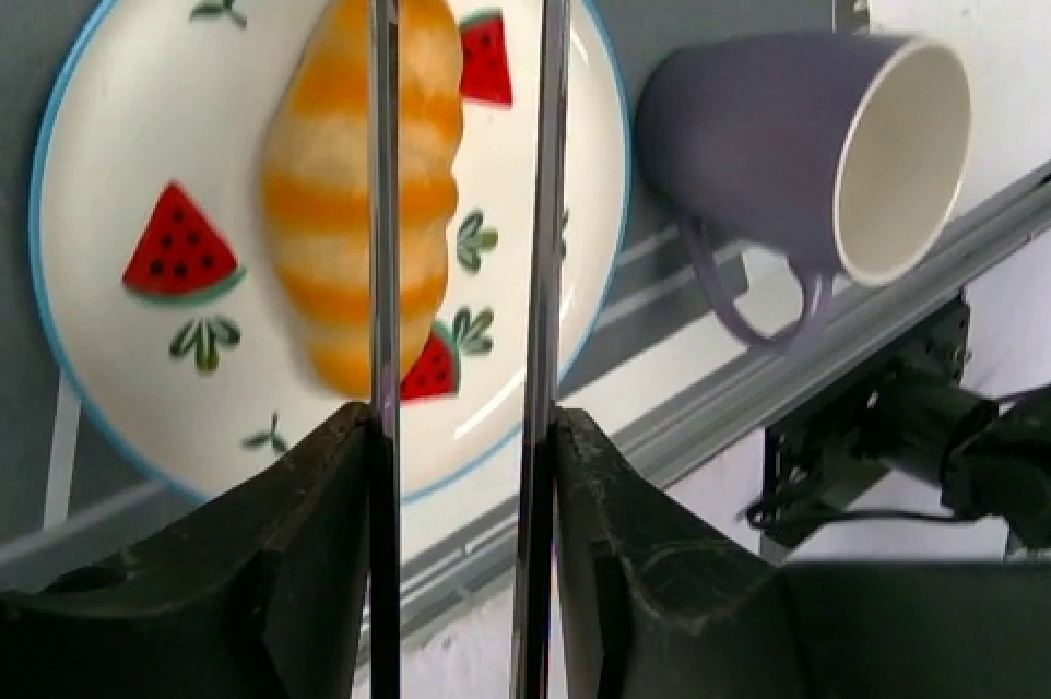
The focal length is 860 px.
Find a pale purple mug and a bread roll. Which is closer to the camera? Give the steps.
Pale purple mug: pixel (813, 147), depth ≈ 27.4 cm
Bread roll: pixel (315, 167), depth ≈ 23.4 cm
Compare the depths: 23.4 < 27.4
Answer: bread roll
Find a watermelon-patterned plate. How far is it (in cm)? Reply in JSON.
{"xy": [164, 309], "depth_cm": 25.0}
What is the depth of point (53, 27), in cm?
21.2
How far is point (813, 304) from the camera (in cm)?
31.2
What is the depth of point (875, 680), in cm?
3.2
